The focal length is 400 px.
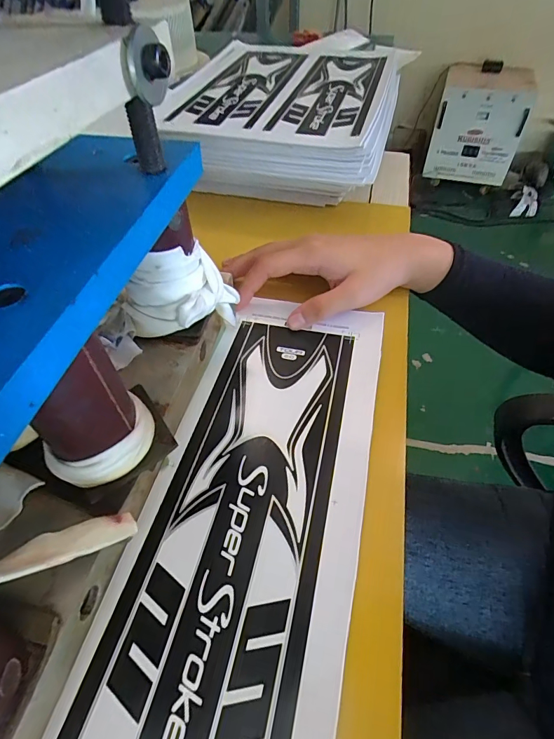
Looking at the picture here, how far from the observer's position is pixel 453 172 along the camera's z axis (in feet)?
6.58

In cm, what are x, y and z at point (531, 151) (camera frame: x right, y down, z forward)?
(134.7, -115.8, 211.9)

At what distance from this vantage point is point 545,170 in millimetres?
2044

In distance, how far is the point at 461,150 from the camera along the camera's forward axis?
1948 mm

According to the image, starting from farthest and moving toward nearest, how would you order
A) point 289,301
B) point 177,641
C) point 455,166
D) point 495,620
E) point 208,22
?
point 455,166
point 208,22
point 495,620
point 289,301
point 177,641

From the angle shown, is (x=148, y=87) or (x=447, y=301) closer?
(x=148, y=87)

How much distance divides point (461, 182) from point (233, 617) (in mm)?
2316

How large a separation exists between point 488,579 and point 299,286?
34.1 cm

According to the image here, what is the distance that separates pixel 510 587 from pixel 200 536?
0.34 metres

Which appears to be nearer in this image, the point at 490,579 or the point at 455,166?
the point at 490,579

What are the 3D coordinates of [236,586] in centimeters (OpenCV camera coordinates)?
(-2.1, 11.1, 20.5)

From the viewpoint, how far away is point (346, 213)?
0.45 metres

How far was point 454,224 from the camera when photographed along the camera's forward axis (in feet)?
6.38

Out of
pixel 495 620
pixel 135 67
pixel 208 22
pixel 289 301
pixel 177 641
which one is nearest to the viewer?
pixel 135 67

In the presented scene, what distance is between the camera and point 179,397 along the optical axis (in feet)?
0.76

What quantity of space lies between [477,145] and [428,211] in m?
0.39

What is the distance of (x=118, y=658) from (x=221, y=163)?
42.4 cm

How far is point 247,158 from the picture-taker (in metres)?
0.41

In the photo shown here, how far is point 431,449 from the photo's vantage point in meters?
1.15

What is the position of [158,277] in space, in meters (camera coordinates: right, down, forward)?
(-0.068, -0.053, 0.229)

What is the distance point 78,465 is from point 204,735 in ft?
0.41

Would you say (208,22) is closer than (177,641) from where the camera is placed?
No

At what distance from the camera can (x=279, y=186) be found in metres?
0.43
